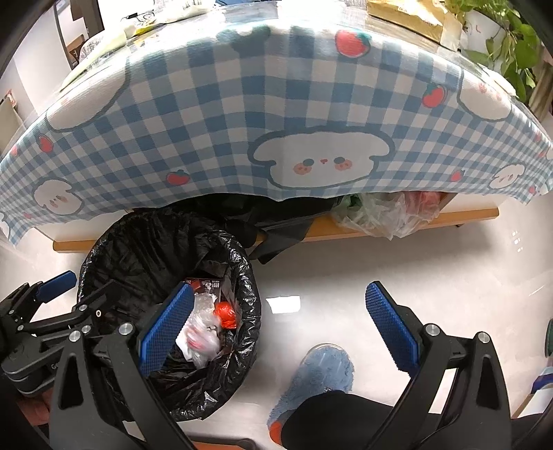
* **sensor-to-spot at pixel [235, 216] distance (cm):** 30.5
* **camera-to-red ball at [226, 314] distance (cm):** 35.7
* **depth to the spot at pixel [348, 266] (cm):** 49.2
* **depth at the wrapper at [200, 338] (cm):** 34.2
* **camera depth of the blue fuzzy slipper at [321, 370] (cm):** 35.1
